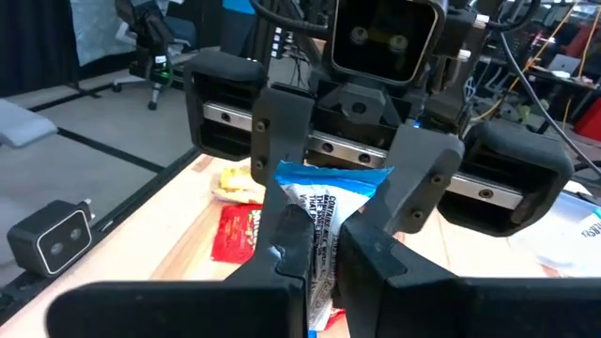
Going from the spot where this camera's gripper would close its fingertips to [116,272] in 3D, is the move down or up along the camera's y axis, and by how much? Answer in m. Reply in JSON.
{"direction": "down", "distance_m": 0.078}

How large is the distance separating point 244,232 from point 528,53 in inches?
144.70

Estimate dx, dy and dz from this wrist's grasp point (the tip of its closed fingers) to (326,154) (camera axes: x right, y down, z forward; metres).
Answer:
(0.004, -0.025, 0.054)

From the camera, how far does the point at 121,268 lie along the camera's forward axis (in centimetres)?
28.2

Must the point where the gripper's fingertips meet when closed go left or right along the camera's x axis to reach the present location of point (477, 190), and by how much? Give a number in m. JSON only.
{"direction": "right", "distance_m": 0.075}

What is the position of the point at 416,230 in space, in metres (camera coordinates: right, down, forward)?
(0.059, 0.032, 0.154)

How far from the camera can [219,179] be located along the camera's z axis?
16.68 inches

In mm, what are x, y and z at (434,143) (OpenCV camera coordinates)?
(57, -10, 129)

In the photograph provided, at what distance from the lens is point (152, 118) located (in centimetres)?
212.7

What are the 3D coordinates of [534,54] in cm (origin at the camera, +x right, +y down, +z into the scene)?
(228.9, -109.2, 293.5)

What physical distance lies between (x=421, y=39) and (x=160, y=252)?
0.296m

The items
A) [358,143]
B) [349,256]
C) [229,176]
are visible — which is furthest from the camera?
[229,176]

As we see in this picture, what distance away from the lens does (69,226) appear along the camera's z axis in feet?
0.836

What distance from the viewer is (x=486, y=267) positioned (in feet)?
1.304

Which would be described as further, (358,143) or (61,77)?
(61,77)

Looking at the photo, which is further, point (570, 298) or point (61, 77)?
point (61, 77)

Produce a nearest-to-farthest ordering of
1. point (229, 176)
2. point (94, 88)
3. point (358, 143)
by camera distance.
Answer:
point (358, 143) < point (229, 176) < point (94, 88)

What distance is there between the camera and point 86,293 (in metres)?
0.034

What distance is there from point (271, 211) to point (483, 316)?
0.085 metres

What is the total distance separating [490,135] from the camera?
13.2 centimetres

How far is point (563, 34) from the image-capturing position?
2945mm

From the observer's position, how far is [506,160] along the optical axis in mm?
145

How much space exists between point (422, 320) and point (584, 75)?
427.9 centimetres

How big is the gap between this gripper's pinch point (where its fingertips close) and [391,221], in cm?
2.8

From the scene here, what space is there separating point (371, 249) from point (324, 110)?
0.097m

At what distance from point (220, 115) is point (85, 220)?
19.4 cm

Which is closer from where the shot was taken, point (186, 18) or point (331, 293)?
point (331, 293)
